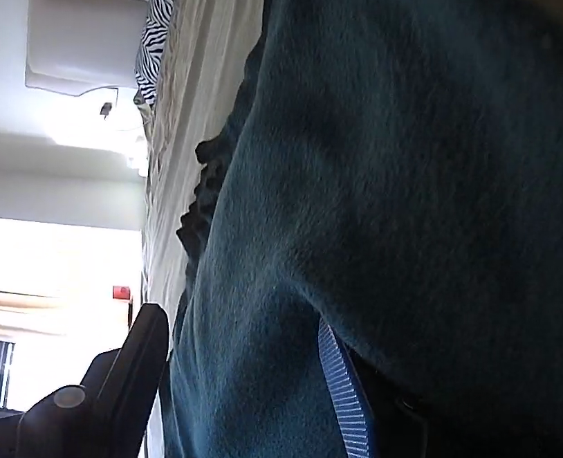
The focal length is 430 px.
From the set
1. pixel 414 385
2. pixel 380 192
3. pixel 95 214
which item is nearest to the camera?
pixel 414 385

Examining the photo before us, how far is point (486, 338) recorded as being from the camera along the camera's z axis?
8.9 centimetres

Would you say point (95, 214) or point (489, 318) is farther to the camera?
point (95, 214)

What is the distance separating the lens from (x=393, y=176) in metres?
0.116

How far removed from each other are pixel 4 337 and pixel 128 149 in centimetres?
136.6

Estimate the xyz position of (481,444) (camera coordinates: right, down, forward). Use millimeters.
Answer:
(43, 46, 76)

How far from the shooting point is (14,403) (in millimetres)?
1976

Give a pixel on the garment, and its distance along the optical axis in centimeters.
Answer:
(498, 190), 9.2 centimeters

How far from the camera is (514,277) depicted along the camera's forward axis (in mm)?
87

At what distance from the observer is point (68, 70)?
1566 mm

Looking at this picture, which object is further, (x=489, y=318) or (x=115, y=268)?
(x=115, y=268)

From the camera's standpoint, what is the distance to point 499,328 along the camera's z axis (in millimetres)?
88

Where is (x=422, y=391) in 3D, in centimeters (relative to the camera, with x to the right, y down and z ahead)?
(3.4, 3.8, 9.2)

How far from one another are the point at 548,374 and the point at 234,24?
0.348m

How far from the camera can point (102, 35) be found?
1.462 meters

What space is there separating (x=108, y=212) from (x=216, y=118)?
6.138ft

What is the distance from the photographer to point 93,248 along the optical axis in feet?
6.721

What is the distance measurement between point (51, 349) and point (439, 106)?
2697mm
